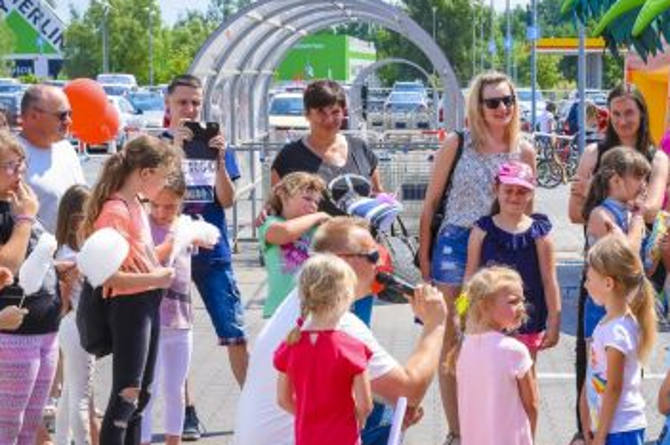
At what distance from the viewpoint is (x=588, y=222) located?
7.16 metres

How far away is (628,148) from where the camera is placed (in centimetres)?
729

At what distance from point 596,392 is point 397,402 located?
863mm

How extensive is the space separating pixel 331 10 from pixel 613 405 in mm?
13110

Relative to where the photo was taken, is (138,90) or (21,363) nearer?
(21,363)

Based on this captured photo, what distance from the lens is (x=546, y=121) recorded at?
35.3 meters

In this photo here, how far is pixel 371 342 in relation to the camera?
508cm

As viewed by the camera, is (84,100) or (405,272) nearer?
(405,272)

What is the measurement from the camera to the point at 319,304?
490cm

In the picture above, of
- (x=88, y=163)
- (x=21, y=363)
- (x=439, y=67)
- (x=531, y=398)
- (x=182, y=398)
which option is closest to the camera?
(x=531, y=398)

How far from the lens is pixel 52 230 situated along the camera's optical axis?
24.3 ft

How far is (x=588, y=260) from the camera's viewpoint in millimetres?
5815

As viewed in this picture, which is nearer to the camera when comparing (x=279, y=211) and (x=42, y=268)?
(x=42, y=268)

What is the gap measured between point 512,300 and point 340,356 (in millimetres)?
695

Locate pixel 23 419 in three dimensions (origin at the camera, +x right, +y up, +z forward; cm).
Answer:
(-137, -86, 616)

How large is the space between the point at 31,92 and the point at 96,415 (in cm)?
196

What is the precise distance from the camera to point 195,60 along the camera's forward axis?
15444 mm

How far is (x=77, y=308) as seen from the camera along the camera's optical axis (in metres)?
6.53

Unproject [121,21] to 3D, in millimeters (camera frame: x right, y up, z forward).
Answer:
(-12097, 11359, 79771)

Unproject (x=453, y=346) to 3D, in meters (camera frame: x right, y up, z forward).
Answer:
(0.61, -0.63, 7.07)

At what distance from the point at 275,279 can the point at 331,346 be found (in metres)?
2.21

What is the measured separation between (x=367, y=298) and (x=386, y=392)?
4.92 feet

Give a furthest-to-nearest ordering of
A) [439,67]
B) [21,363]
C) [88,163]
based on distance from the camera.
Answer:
[88,163] → [439,67] → [21,363]
